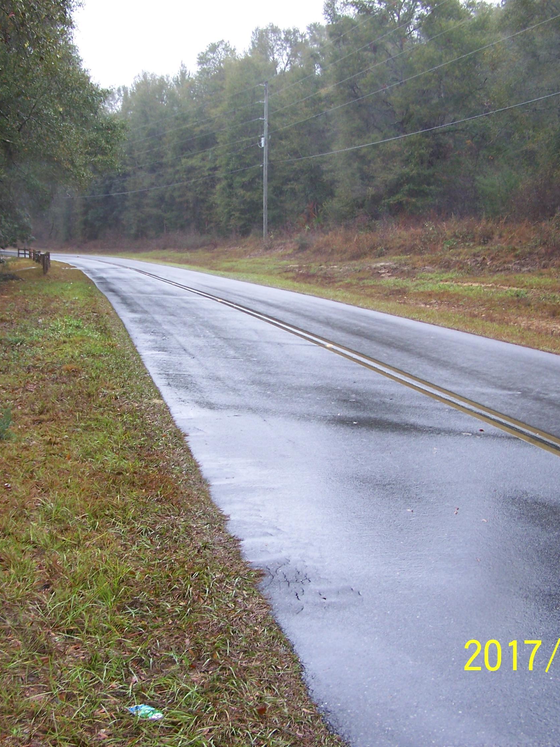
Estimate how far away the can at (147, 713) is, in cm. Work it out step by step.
Opposite edges: (127, 708), (163, 716)
Physical size ≈ 12.0 cm
Size in the image = √((163 − 127)² + (716 − 708)²) = 37 px
Focal length ≈ 1090 px
Depth = focal length × physical size / size in the image = 1090 × 12.0 / 37 = 353.5 cm
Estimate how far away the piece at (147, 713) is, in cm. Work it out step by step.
Opposite edges: (127, 707), (163, 715)
Physical size ≈ 12.1 cm
Size in the image = √((163 − 127)² + (715 − 707)²) = 37 px
Depth = focal length × physical size / size in the image = 1090 × 12.1 / 37 = 356.5 cm
